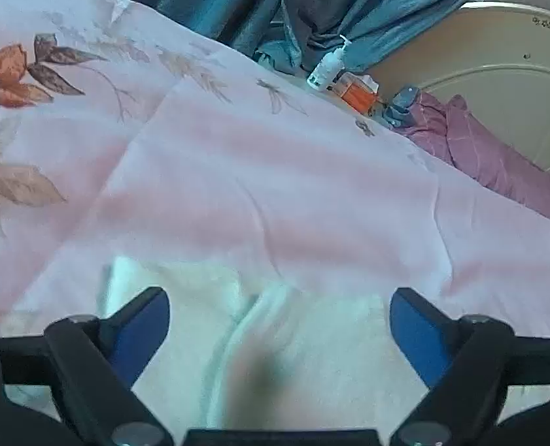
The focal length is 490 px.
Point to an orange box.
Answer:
(356,94)

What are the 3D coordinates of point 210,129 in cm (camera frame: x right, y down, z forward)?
(-4.0, -5.8, 29.6)

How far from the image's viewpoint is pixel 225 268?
0.766 ft

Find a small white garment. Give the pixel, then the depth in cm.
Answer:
(295, 345), 22.7 cm

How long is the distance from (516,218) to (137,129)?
0.428m

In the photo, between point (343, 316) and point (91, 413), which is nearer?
point (91, 413)

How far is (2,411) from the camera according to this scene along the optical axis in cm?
6.2

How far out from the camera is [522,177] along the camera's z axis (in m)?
1.663

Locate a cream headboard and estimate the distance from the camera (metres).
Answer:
(544, 91), 1.611 metres

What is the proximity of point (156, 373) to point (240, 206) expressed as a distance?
0.116m

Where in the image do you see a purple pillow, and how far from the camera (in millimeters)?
(491, 156), 1560 millimeters

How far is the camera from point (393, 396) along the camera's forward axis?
23.8 centimetres

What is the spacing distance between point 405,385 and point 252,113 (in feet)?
0.678

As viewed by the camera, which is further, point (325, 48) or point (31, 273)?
point (325, 48)

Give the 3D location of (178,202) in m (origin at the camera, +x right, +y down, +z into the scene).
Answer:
(-0.048, -0.010, 0.241)

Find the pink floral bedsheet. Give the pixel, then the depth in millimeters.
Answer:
(0, 103), 204 millimeters

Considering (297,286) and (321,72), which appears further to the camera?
(321,72)

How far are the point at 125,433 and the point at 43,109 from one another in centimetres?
20.3

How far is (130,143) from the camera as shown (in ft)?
0.802

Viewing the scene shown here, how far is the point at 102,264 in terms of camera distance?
19.5 centimetres

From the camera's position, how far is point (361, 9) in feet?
4.569

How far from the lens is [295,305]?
9.61 inches

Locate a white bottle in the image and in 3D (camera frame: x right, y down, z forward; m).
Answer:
(328, 68), at (0.157, -0.453, 1.373)
